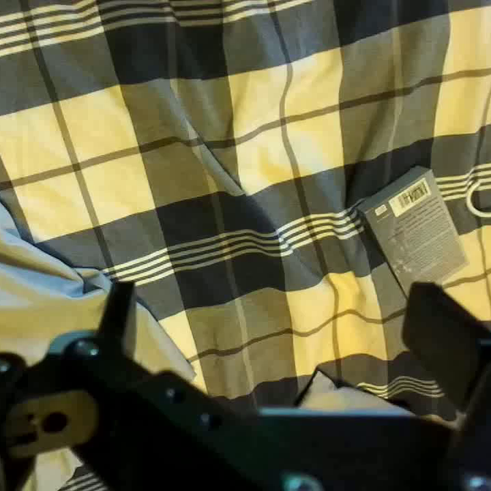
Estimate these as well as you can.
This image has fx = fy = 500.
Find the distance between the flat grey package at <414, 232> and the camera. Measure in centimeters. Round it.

71 cm.

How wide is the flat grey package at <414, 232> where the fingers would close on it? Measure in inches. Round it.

4 in.

